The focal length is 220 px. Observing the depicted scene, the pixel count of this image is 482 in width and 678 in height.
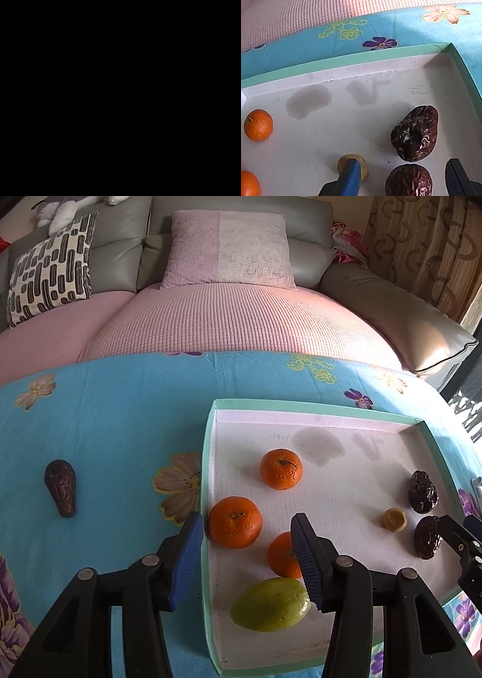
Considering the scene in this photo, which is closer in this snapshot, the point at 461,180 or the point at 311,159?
the point at 461,180

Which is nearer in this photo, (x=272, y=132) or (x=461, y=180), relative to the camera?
(x=461, y=180)

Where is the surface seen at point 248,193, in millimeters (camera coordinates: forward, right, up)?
(165, -109, -83)

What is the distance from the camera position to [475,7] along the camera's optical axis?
0.334 m

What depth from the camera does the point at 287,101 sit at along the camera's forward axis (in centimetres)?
26.2

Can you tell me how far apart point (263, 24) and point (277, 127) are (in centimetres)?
32.8

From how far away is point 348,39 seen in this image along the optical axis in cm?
32.4

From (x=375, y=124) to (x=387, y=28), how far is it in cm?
17.6

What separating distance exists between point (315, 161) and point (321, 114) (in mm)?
56

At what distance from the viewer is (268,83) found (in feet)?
0.893

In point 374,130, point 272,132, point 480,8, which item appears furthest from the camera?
point 480,8

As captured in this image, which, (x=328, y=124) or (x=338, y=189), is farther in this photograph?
(x=328, y=124)

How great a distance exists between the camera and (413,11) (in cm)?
34.6

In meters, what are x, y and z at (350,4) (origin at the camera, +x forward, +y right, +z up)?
(0.426, -0.029, 0.197)

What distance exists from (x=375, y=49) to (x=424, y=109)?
137 mm

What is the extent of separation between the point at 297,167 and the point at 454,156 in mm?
148

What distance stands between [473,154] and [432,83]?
0.095 meters

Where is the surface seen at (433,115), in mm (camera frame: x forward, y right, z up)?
(178, 61, -15)

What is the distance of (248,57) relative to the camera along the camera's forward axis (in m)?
0.366

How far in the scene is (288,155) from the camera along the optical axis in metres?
0.210

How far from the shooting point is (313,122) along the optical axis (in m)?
0.230

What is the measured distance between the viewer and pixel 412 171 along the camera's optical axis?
0.139m

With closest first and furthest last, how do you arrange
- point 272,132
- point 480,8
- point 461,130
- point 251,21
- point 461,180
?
point 461,180
point 461,130
point 272,132
point 480,8
point 251,21
